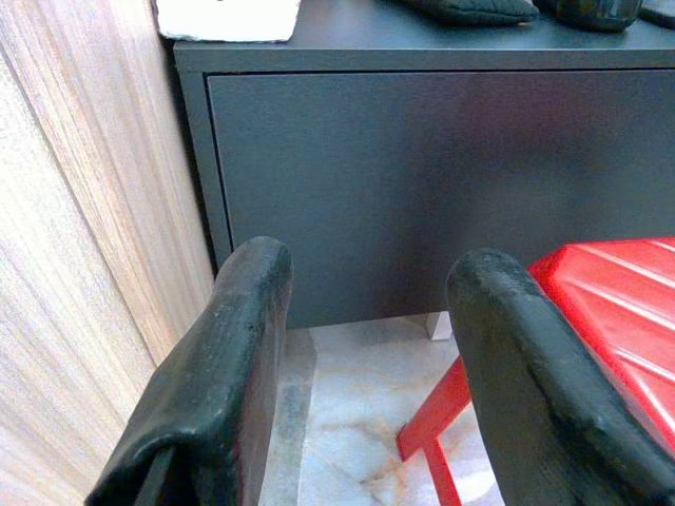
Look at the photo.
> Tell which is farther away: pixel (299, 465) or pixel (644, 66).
pixel (299, 465)
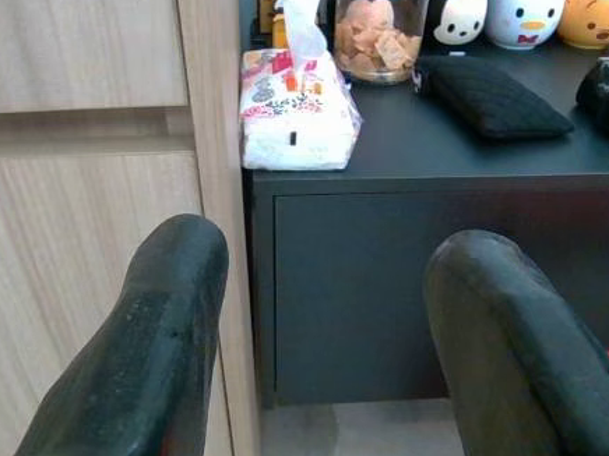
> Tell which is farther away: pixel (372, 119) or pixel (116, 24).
pixel (372, 119)
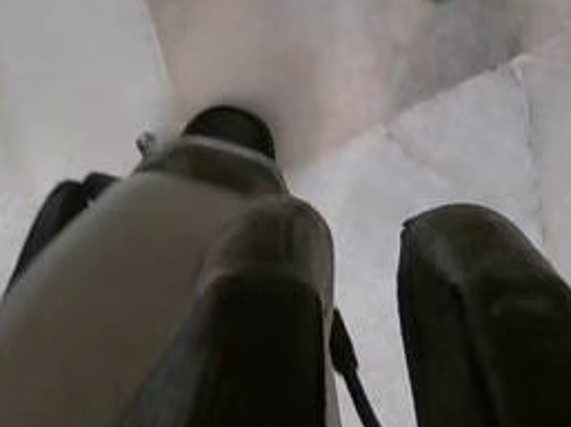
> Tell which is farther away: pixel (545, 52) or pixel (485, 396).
pixel (545, 52)
